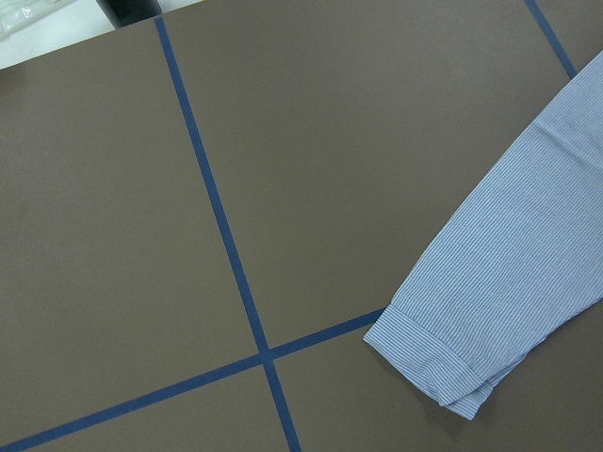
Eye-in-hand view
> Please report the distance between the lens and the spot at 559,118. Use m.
around 0.450 m
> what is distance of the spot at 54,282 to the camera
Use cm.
around 43.9 cm
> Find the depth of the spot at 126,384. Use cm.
around 41.3 cm
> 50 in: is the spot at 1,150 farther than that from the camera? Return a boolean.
false
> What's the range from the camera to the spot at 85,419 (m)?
around 0.407 m
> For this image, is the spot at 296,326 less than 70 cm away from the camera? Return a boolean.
true
